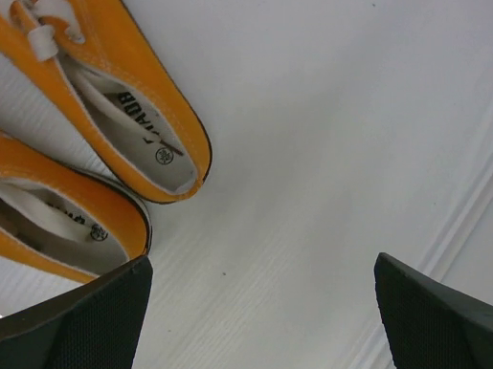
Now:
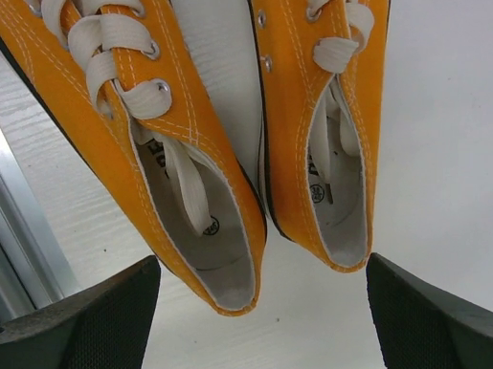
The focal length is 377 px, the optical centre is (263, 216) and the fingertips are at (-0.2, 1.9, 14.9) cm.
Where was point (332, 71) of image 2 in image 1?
[48, 57]
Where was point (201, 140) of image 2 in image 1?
[3, 169]
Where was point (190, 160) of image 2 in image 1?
[21, 191]
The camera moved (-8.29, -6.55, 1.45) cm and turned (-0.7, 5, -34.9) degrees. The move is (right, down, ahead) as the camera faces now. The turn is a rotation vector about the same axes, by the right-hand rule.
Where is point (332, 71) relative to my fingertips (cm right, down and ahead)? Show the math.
In image 1: (48, 57)
Lens distortion: small
Without the rotation = (48, 57) rotated by (0.7, -5, 34.9) degrees = (143, -64)
Shift in x = 143 - 332 = -189 px
Pixels from centre = 143 - 263 = -120 px
Depth = (focal length * move right - pixels from centre * move ahead) / shift = (377 * (-8.29) - (-120) * 1.45) / (-189) = (-3125.33 - (-174)) / (-189) = -2951.33 / (-189) = 15.6 cm
Right of the camera = (x - centre x) * depth / focal length = (332 - 263) * 15.6 / 377 = 2.9 cm
Down from the camera = (y - centre y) * depth / focal length = (71 - 216) * 15.6 / 377 = -6.0 cm
Offset = (right, down, depth) - fingertips = (2.9, -6.0, 15.6) - (-0.2, 1.9, 14.9) = (3.1, -7.9, 0.7) cm
Between the fingers? no
